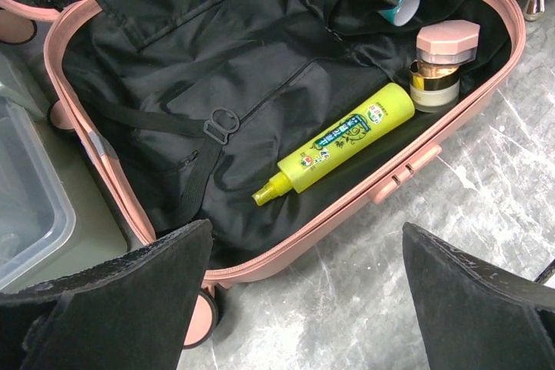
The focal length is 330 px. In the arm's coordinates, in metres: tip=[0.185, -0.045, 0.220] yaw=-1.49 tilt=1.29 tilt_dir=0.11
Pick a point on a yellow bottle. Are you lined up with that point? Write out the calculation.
Yellow bottle: at (340, 147)
Where the gripper would land, going straight down: (334, 284)
Offset right in the image ≈ 0.010 m
Offset up in the image ≈ 0.144 m
Image right, in the arm's axes = (cos(yaw), sin(yaw)) = (cos(-1.49), sin(-1.49)) = (0.081, -0.997)
Image up, in the arm's axes = (-sin(yaw), cos(yaw)) = (0.997, 0.081)
Move = offset right × image right + offset up × image up = 0.010 × (0.081, -0.997) + 0.144 × (0.997, 0.081) = (0.144, 0.002) m
Goal = tip + move = (0.185, -0.045) + (0.144, 0.002) = (0.329, -0.043) m
Length of the move = √(0.144² + 0.002²) = 0.144 m
Lined up (within 0.02 m)? 0.144 ≥ 0.02, so no
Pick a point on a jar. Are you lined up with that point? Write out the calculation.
Jar: at (442, 62)
Where the gripper would land, going straight down: (334, 284)
Offset right in the image ≈ 0.126 m
Offset up in the image ≈ 0.229 m
Image right, in the arm's axes = (cos(yaw), sin(yaw)) = (cos(-1.49), sin(-1.49)) = (0.081, -0.997)
Image up, in the arm's axes = (-sin(yaw), cos(yaw)) = (0.997, 0.081)
Move = offset right × image right + offset up × image up = 0.126 × (0.081, -0.997) + 0.229 × (0.997, 0.081) = (0.239, -0.107) m
Goal = tip + move = (0.185, -0.045) + (0.239, -0.107) = (0.424, -0.152) m
Length of the move = √(0.239² + (-0.107)²) = 0.262 m
Lined up (within 0.02 m)? 0.262 ≥ 0.02, so no
